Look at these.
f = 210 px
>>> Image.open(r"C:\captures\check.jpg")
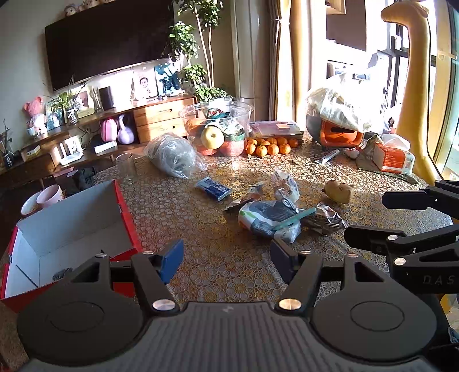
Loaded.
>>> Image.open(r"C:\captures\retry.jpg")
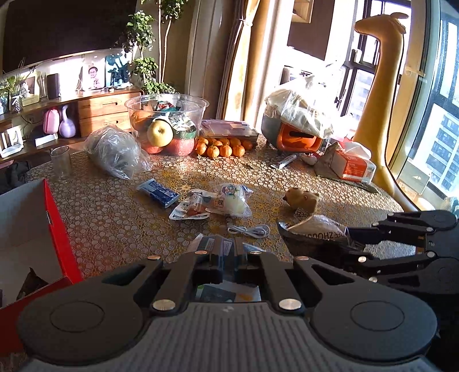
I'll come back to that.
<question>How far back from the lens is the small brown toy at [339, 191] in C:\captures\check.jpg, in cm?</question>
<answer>43.8</answer>
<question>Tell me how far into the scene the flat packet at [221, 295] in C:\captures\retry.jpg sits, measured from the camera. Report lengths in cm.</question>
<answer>25.6</answer>
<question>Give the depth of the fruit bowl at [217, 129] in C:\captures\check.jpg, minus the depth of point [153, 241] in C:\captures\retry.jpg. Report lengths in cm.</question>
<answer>27.0</answer>
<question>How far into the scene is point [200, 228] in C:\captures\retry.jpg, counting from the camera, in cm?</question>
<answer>37.9</answer>
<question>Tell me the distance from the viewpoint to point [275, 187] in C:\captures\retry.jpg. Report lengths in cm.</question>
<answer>52.6</answer>
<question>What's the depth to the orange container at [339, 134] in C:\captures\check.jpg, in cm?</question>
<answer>64.5</answer>
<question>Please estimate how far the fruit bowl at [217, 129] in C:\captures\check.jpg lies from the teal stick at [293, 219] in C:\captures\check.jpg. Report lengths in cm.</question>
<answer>36.1</answer>
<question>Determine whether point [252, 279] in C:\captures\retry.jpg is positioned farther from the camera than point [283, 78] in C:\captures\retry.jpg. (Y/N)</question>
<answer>N.</answer>
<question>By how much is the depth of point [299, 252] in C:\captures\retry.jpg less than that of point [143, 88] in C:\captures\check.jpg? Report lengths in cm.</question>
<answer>151.0</answer>
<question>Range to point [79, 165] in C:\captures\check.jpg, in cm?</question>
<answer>172.1</answer>
